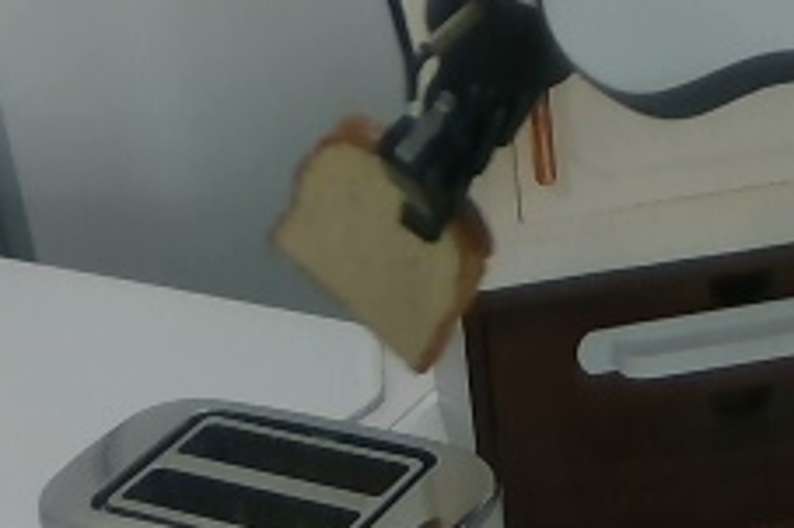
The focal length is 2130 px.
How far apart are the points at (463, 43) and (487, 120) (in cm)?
5.2
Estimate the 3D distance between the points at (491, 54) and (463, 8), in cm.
2.3
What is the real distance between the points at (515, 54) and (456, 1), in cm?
3.4
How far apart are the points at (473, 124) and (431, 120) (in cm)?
2.6
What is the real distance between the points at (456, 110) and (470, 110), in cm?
0.7
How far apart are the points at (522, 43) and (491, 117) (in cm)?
6.0
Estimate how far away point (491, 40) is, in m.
0.92
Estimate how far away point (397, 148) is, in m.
0.95
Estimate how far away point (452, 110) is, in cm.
95.2
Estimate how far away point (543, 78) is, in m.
0.94
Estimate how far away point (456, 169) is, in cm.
100.2
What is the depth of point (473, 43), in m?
0.92
